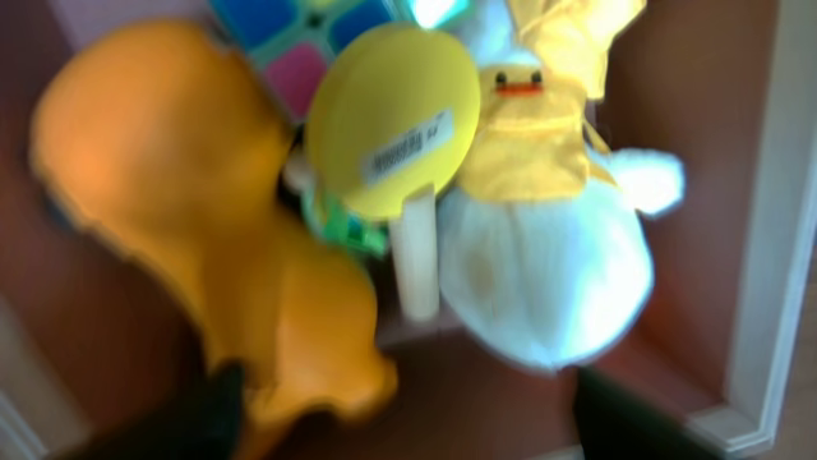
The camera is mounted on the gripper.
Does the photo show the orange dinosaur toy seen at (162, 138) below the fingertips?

no

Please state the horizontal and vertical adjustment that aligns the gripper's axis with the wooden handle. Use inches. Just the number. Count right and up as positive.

0.1, 0.8

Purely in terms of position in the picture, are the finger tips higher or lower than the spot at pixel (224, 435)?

higher

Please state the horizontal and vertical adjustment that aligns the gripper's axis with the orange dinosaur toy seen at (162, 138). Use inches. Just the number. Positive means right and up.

-2.4, 1.9

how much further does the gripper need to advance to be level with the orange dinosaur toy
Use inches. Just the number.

1.2

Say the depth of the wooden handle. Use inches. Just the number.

4.6

